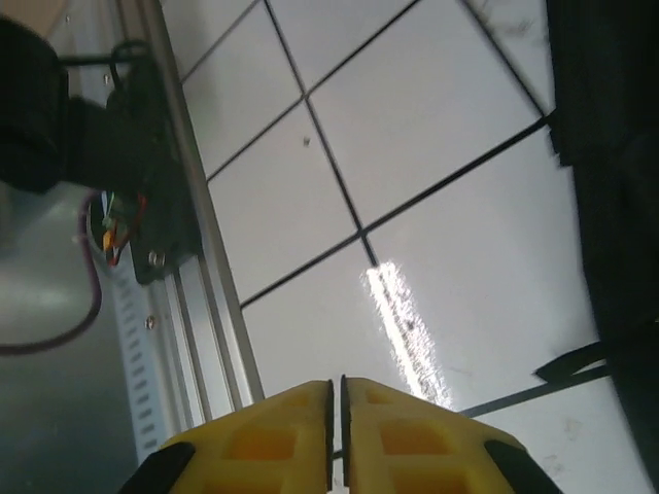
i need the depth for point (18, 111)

About 8.8 inches

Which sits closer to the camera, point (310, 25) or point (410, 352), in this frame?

Point (410, 352)

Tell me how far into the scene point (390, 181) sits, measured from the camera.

About 8.4 inches

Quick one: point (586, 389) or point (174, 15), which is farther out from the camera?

Point (174, 15)

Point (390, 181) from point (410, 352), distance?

About 3.4 inches

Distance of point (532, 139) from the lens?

About 6.9 inches

